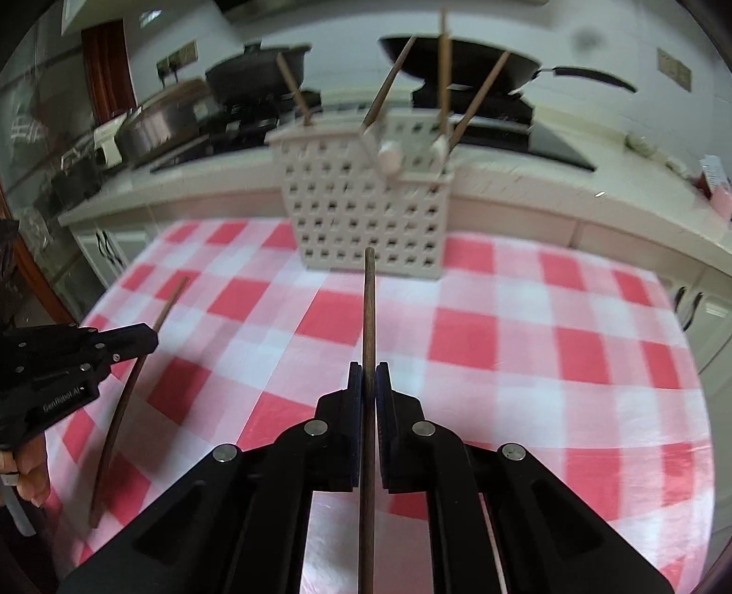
(1) I'd like the distance from the camera to pixel (348, 547).
Solution: Its depth is about 12 cm.
(2) What's the z-distance of pixel (390, 249) from the camera?
Solution: 26 cm or so.
(3) How much more distant from the viewpoint is pixel (562, 425) than pixel (248, 480)?
Solution: Pixel (562, 425) sits 10 cm further back.
